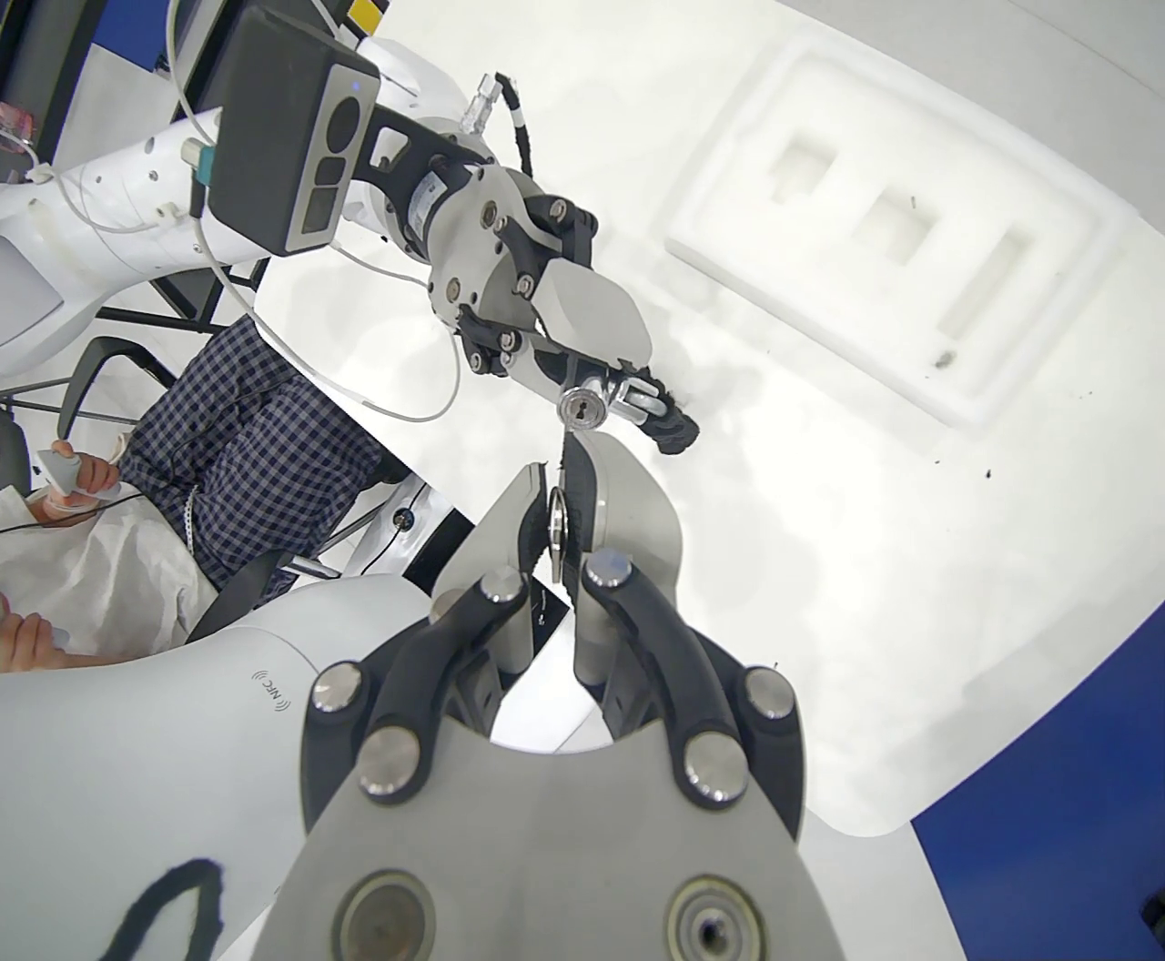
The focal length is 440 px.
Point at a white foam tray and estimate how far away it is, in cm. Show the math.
Location: (867, 205)
Opposite edges: (820, 341), (969, 102)
Apparent size = √((969 - 820)² + (341 - 102)²) = 282 px
True size ≈ 22.5 cm
Depth = focal length × true size / apparent size = 440 × 22.5 / 282 = 35.1 cm
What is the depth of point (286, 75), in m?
0.120
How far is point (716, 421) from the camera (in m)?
0.427
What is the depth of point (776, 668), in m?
0.434
